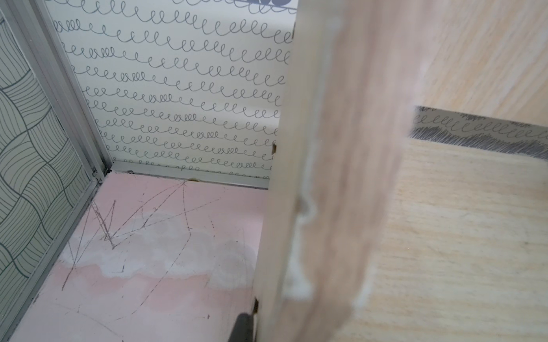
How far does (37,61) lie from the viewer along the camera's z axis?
1.131 ft

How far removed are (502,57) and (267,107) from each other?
29.7 centimetres

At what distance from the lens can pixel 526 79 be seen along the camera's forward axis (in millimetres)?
150

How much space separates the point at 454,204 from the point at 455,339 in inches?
2.78

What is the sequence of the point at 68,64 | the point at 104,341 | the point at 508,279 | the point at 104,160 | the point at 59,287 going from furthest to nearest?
the point at 104,160 > the point at 68,64 > the point at 59,287 > the point at 104,341 > the point at 508,279

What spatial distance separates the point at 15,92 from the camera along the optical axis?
1.085 feet

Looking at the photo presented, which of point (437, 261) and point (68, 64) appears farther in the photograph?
point (68, 64)

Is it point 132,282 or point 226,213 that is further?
point 226,213

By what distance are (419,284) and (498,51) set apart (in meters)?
0.12

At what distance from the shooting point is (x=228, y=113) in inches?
16.37

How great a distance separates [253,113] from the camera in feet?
1.36

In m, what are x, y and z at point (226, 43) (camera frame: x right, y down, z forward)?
(-0.061, -0.154, 0.347)

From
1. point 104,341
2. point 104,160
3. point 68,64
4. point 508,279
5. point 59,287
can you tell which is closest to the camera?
point 508,279

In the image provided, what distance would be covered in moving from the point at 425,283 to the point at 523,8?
0.13 metres

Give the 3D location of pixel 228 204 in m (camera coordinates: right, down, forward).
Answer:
(-0.076, 0.053, 0.436)

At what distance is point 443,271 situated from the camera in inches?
5.13

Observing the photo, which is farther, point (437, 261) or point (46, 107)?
point (46, 107)

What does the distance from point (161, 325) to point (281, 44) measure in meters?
0.36

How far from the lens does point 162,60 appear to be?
36.5 centimetres

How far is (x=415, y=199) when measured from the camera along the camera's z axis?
0.511ft

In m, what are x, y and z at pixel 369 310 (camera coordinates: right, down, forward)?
(0.042, 0.057, 0.114)

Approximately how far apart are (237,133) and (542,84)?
1.180 ft

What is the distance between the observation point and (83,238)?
37.2 centimetres
